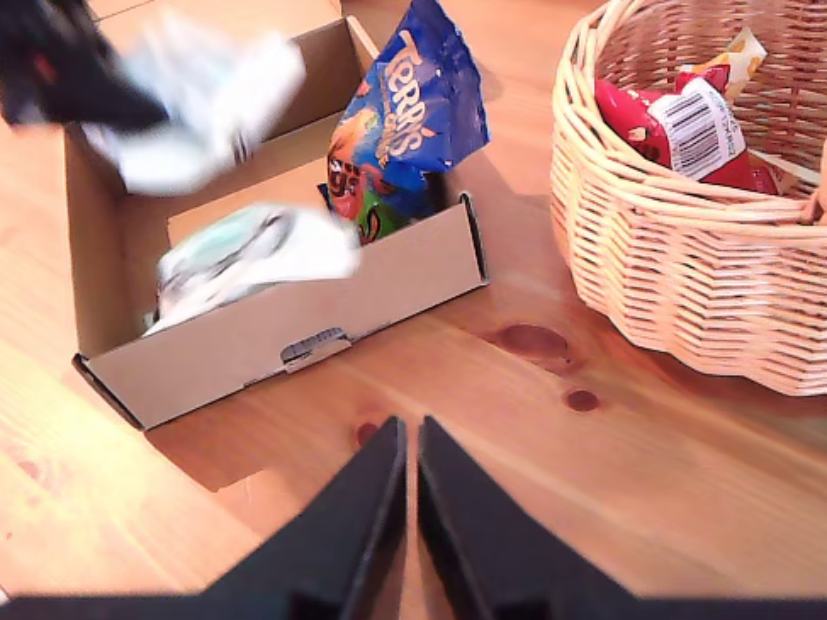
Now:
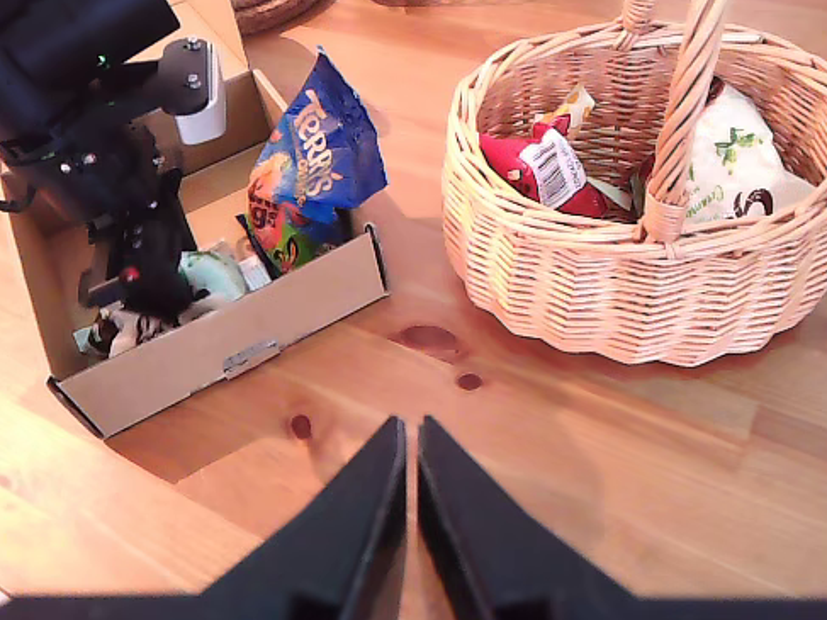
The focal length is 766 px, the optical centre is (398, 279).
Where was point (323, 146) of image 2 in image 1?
[416, 99]
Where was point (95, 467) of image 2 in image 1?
[131, 464]
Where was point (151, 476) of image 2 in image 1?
[191, 481]
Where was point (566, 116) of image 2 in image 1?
[723, 67]
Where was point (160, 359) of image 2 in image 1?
[207, 341]
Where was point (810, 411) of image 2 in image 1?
out of view
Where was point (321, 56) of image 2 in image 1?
out of view
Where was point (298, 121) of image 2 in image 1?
[389, 69]
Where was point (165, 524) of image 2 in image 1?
[198, 540]
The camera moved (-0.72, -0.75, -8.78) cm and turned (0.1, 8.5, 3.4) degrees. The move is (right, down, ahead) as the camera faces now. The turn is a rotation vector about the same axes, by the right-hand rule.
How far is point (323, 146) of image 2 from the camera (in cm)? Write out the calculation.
In image 1: (416, 99)
Lens distortion: small
Without the rotation = (416, 99) rotated by (-0.1, -8.5, -3.4) degrees = (291, 102)
Disparity in y = 102 - 146 = -44 px
Pixels from centre = 102 - 279 = -177 px
Depth = (focal length * move down - pixels from centre * move ahead) / disparity = (766 * (-0.75) - (-177) * (-8.78)) / (-44) = (-574.5 - 1554.06) / (-44) = -2128.56 / (-44) = 48.4 cm
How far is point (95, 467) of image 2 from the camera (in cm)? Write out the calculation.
In image 1: (131, 464)
Lens distortion: small
Without the rotation = (131, 464) rotated by (-0.1, -8.5, -3.4) degrees = (8, 498)
Disparity in x = 8 - 95 = -87 px
Pixels from centre = 8 - 398 = -390 px
Depth = (focal length * move right - pixels from centre * move ahead) / disparity = (766 * (-0.72) - (-390) * (-8.78)) / (-87) = (-551.52 - 3424.2) / (-87) = -3975.72 / (-87) = 45.7 cm
